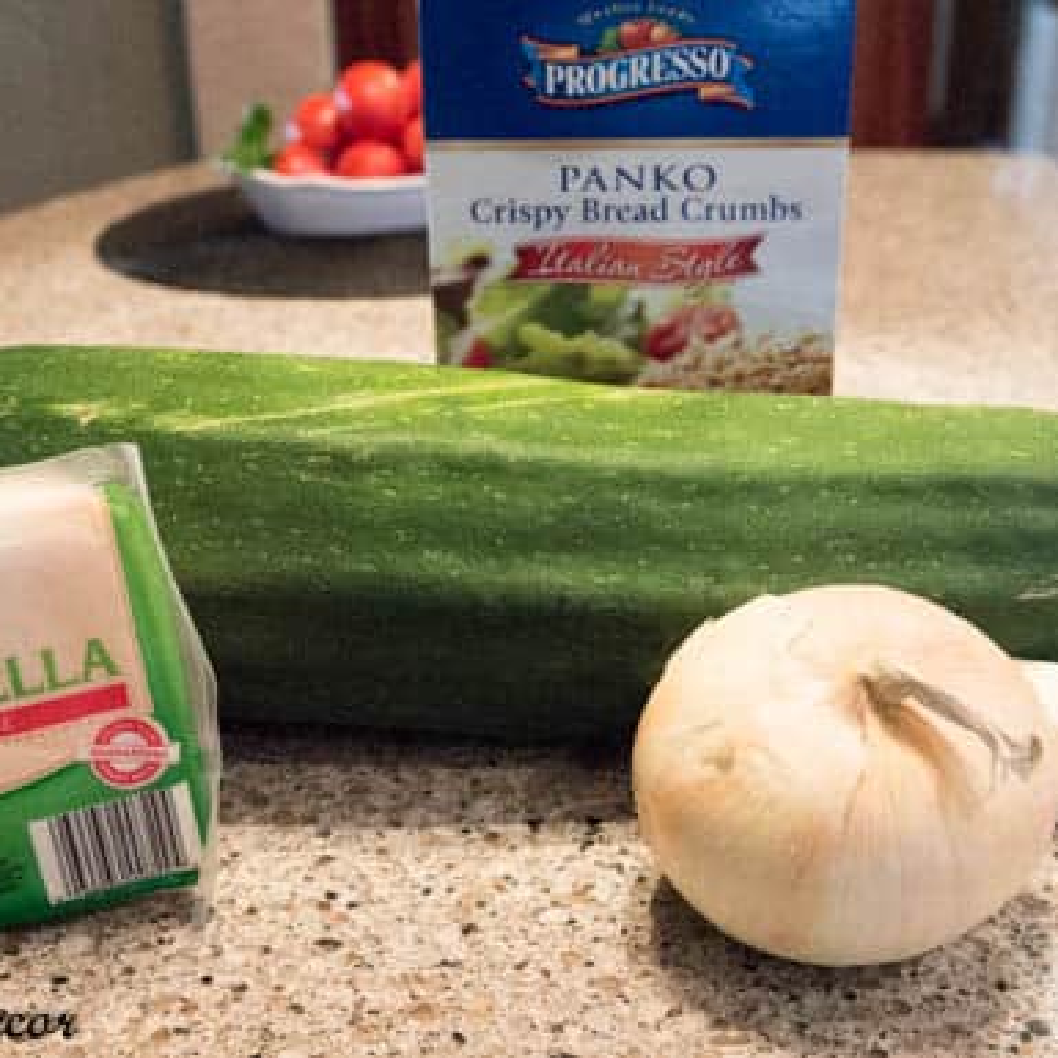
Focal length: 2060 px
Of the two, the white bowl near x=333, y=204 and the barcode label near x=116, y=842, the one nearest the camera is the barcode label.
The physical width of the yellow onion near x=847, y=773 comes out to 9.0 cm.
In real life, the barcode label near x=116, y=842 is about 3.7 cm long.
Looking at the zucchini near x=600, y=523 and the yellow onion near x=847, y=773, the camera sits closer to the yellow onion.
